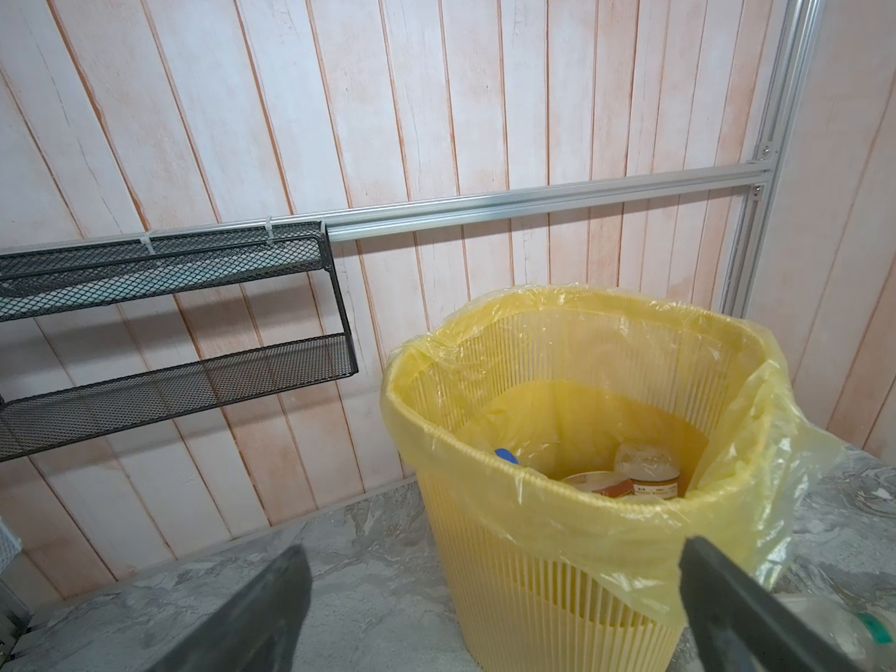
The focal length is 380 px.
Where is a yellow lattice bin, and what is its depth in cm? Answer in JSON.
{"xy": [556, 374], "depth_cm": 42.5}
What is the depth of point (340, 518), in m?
0.54
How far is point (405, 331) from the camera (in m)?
0.53
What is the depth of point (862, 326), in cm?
59.5
